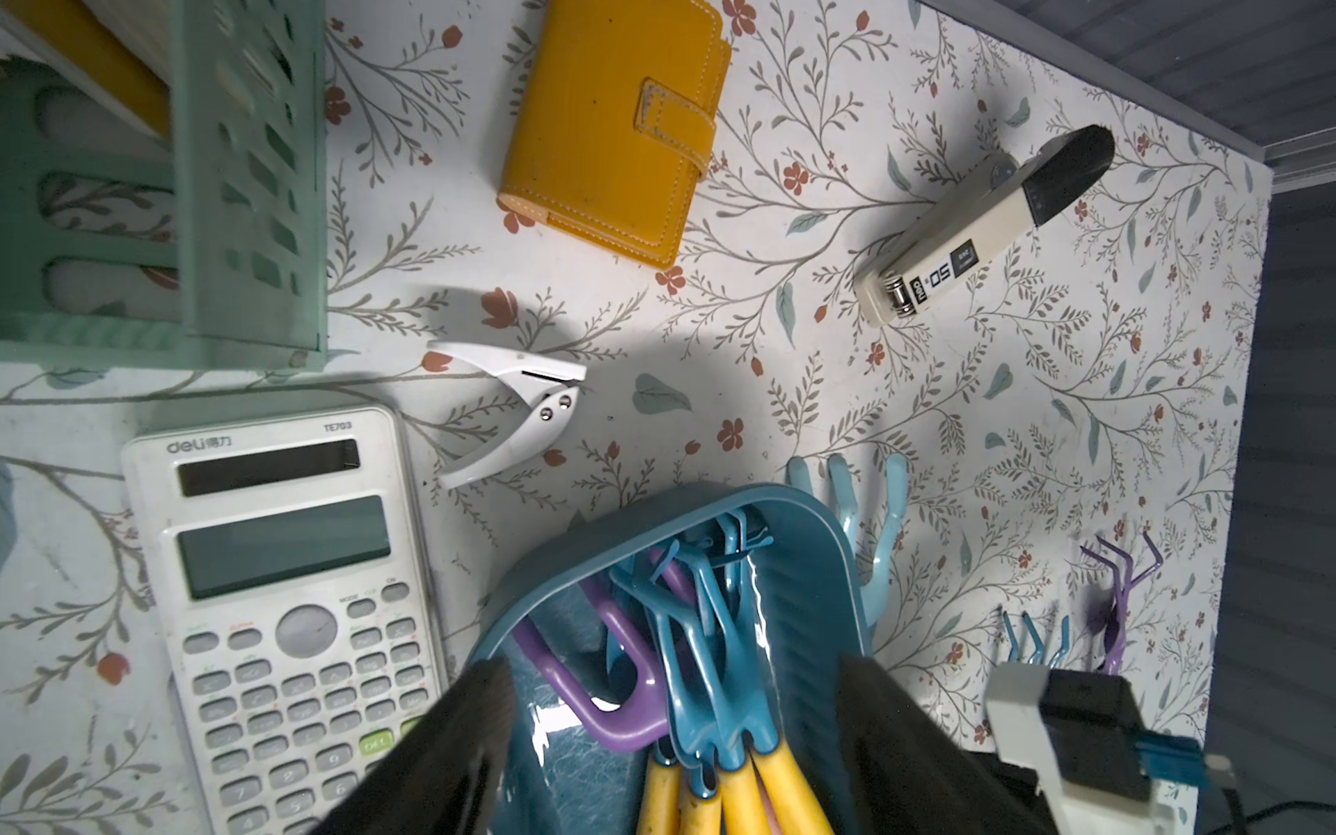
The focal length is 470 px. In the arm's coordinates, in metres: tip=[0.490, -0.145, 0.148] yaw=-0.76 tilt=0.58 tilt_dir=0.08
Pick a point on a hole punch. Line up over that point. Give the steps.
Hole punch: at (549, 410)
Where the gripper would land: (554, 523)
Error right in the picture ≈ -0.005 m
Error up in the picture ≈ 0.049 m
Picture right, in the arm's axes = (cos(yaw), sin(yaw)) = (cos(-0.76), sin(-0.76)) = (0.725, -0.689)
Picture up, in the arm's axes = (-sin(yaw), cos(yaw)) = (0.689, 0.725)
Move = error right · picture right + error up · picture up = -0.005 · (0.725, -0.689) + 0.049 · (0.689, 0.725) = (0.030, 0.039) m
Goal = tip + move = (0.490, -0.145) + (0.030, 0.039) = (0.520, -0.106) m
Length of the move = √(0.030² + 0.039²) = 0.049 m
Lined up to begin with (within 0.02 m)? 0.049 ≥ 0.02, so no
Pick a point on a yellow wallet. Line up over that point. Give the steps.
Yellow wallet: at (614, 122)
Where the gripper would land: (554, 523)
Error right in the picture ≈ 0.021 m
Error up in the picture ≈ 0.156 m
Picture right, in the arm's axes = (cos(yaw), sin(yaw)) = (cos(-0.76), sin(-0.76)) = (0.725, -0.689)
Picture up, in the arm's axes = (-sin(yaw), cos(yaw)) = (0.689, 0.725)
Move = error right · picture right + error up · picture up = 0.021 · (0.725, -0.689) + 0.156 · (0.689, 0.725) = (0.123, 0.099) m
Goal = tip + move = (0.490, -0.145) + (0.123, 0.099) = (0.613, -0.046) m
Length of the move = √(0.123² + 0.099²) = 0.158 m
Lined up to begin with (within 0.02 m)? 0.158 ≥ 0.02, so no
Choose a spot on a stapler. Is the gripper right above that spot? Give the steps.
Stapler: at (984, 224)
Where the gripper would land: (554, 523)
Error right in the picture ≈ 0.212 m
Error up in the picture ≈ 0.135 m
Picture right, in the arm's axes = (cos(yaw), sin(yaw)) = (cos(-0.76), sin(-0.76)) = (0.725, -0.689)
Picture up, in the arm's axes = (-sin(yaw), cos(yaw)) = (0.689, 0.725)
Move = error right · picture right + error up · picture up = 0.212 · (0.725, -0.689) + 0.135 · (0.689, 0.725) = (0.247, -0.048) m
Goal = tip + move = (0.490, -0.145) + (0.247, -0.048) = (0.737, -0.193) m
Length of the move = √(0.247² + (-0.048)²) = 0.252 m
Lined up (within 0.02 m)? 0.252 ≥ 0.02, so no
